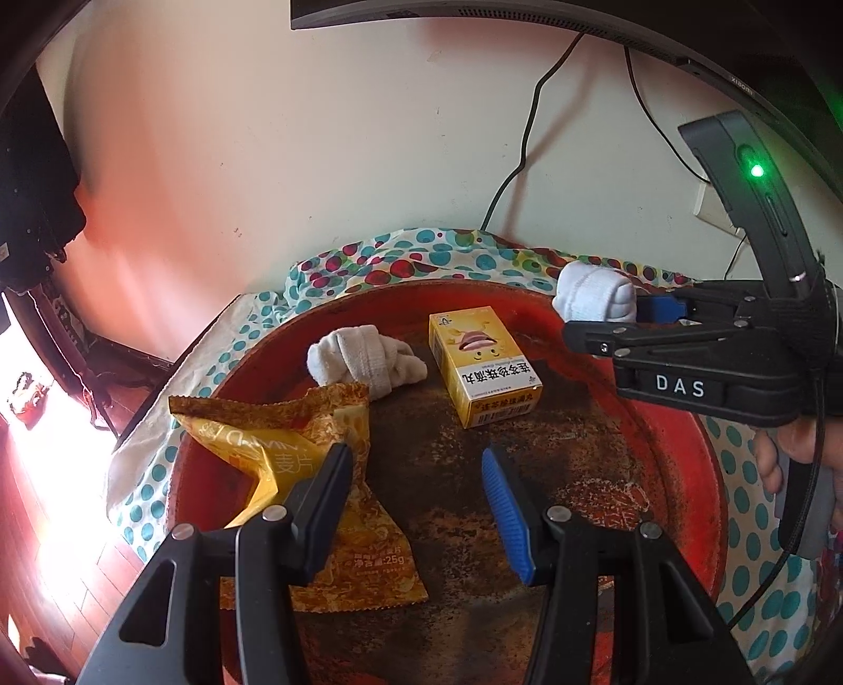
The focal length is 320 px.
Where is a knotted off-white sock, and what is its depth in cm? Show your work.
Location: (364, 359)
Edges: (311, 345), (426, 377)
Apparent size = √((426 − 311)² + (377 − 345)²) = 119 px
Real size ≈ 7.7 cm
Depth = focal length × real size ÷ apparent size = 320 × 7.7 ÷ 119 = 20.7 cm
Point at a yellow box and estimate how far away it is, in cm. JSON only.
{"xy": [483, 373], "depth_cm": 19.7}
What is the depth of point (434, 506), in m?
0.167
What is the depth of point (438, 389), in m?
0.227
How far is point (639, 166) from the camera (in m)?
0.275
